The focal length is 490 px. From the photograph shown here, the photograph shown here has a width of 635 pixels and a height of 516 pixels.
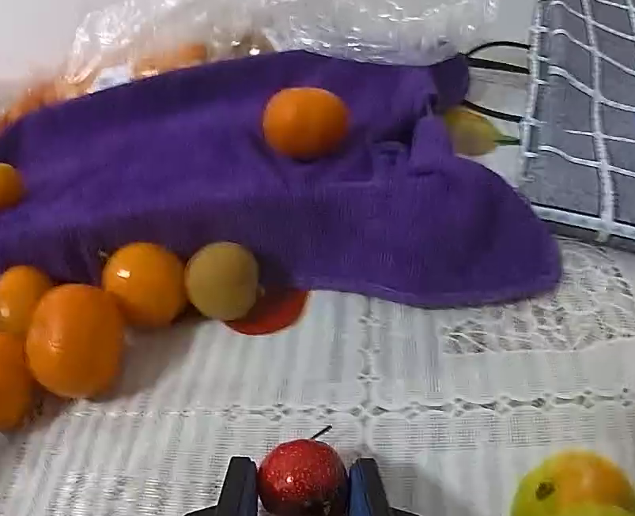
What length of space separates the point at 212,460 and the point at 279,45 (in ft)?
1.079

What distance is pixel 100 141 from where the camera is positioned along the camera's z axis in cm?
34.8

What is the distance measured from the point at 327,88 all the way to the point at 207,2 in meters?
0.203

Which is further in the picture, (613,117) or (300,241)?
(613,117)

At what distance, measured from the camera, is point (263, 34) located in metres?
0.375

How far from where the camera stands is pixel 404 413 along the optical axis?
0.138 meters

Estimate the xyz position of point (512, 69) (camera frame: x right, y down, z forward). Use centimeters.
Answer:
(15.0, -15.3, 34.2)

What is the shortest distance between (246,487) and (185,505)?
4.3cm

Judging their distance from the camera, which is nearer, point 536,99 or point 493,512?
point 493,512

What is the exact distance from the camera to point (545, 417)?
129 mm

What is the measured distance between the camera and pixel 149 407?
0.500 feet

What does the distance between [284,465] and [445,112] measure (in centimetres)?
25.9

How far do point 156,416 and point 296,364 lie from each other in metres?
0.050

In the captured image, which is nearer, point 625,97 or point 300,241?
point 300,241

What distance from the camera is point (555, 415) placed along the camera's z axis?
12.9 cm

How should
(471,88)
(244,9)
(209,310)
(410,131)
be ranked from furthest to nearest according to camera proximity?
(244,9)
(471,88)
(410,131)
(209,310)

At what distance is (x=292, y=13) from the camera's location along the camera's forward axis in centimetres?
35.3

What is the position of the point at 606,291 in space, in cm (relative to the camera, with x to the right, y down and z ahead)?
(11.1, 0.8, 16.3)

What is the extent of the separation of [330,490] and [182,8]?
46.3cm

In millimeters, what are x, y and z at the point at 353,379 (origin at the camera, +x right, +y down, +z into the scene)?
(11, 38, 151)

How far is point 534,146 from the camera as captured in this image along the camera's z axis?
218 mm

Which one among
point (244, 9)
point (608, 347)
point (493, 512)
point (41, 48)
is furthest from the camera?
point (41, 48)

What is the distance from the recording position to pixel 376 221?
0.545ft
